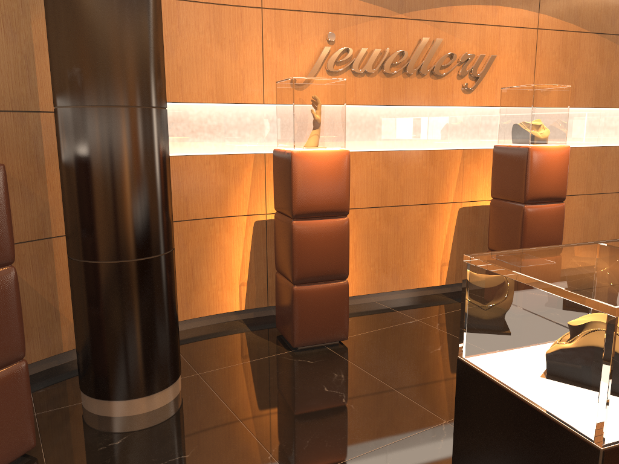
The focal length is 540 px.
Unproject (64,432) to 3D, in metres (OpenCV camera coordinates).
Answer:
(-1.36, 1.11, 2.98)

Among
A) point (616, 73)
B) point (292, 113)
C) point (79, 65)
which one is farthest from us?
point (616, 73)

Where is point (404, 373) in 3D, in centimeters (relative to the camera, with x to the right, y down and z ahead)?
(65, 97, 368)

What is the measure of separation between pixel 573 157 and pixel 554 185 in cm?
134

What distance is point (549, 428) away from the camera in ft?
4.96

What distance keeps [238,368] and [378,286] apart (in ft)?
5.99

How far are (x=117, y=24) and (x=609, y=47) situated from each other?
5.06 metres

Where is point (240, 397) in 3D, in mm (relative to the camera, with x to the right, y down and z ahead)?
(-432, 1037, 3350)

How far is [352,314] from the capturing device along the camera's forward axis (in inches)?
191

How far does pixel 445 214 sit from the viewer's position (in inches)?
206

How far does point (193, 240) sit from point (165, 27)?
1.64 meters

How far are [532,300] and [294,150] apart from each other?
2.47 m

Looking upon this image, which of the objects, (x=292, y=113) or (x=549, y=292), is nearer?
(x=549, y=292)

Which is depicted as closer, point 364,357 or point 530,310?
point 530,310

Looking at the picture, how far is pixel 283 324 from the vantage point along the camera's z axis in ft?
13.7

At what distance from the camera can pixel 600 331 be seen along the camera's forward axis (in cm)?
134

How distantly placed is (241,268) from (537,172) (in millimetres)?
2625

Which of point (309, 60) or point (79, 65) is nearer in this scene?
point (79, 65)

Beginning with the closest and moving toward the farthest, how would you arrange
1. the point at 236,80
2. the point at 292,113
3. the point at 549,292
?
the point at 549,292
the point at 292,113
the point at 236,80

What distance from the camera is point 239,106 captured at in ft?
14.3

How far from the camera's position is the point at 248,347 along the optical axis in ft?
13.5

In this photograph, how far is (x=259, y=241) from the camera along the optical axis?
4.61 m

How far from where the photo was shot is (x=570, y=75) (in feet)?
18.0
